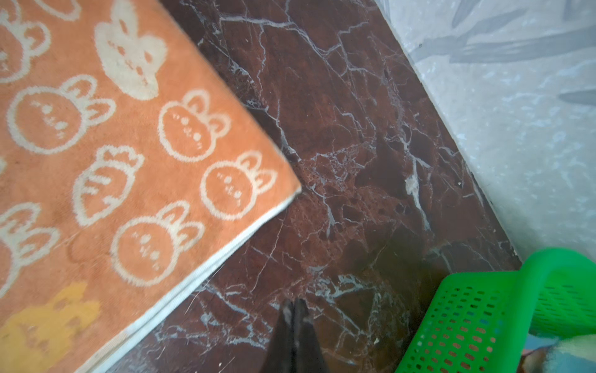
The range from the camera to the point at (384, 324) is 9 inches.
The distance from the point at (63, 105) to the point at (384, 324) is 14 inches.
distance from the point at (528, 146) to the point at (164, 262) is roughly 17 inches
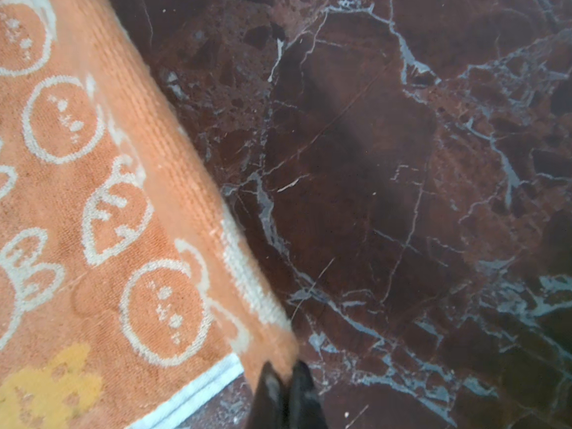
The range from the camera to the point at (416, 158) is 8 inches.
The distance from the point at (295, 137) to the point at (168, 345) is 5 inches.
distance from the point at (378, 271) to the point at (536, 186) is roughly 4 inches
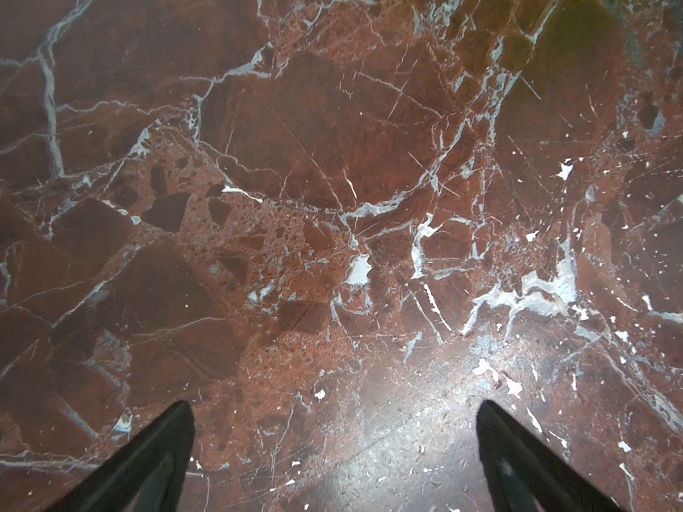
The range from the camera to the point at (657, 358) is 8 inches.
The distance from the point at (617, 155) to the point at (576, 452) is 8 inches.
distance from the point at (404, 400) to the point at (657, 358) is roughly 7 inches
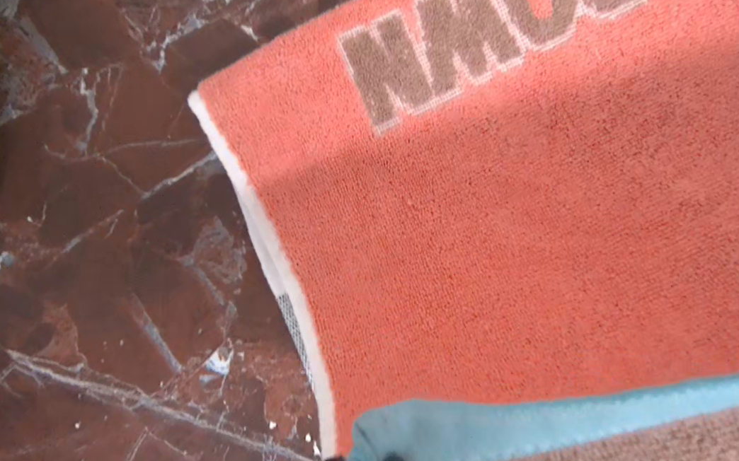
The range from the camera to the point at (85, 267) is 8 inches.
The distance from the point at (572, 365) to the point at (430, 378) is 2 inches.
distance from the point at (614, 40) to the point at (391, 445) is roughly 7 inches
